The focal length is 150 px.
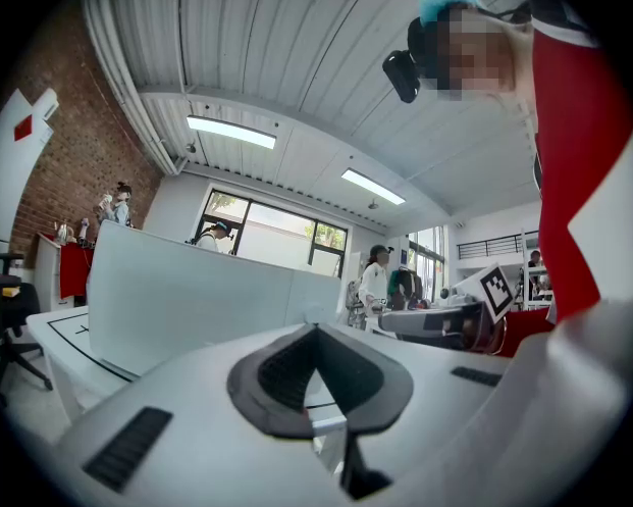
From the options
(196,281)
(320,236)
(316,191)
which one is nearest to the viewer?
(196,281)

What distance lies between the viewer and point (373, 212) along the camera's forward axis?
11.990ft

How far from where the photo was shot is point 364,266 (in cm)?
341.5

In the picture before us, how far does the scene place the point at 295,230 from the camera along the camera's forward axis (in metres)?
3.560

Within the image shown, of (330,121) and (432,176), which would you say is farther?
(432,176)

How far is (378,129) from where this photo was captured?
1499 millimetres

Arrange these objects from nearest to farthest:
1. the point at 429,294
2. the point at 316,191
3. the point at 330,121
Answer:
the point at 330,121 → the point at 316,191 → the point at 429,294

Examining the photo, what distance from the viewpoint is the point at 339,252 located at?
4008 millimetres

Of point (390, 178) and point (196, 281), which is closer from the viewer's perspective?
point (196, 281)

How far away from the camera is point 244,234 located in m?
3.075

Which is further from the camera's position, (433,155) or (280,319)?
(433,155)

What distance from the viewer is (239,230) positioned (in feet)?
9.912

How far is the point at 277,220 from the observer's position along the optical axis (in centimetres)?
341.3

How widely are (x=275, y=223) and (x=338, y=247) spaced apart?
5.627 ft

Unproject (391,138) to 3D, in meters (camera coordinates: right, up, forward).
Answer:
(0.970, 1.469, 1.577)

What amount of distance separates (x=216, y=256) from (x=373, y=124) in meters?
2.153

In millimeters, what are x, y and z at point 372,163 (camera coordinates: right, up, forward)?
(774, 1231, 1868)

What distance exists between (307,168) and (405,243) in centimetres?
407.2

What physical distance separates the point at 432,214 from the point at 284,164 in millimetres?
3285

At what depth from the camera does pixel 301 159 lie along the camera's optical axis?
2.272 metres

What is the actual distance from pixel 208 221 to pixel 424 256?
7076mm

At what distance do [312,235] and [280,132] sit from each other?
235.1 cm

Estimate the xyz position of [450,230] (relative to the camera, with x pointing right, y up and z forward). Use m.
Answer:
(6.110, 1.048, 5.738)
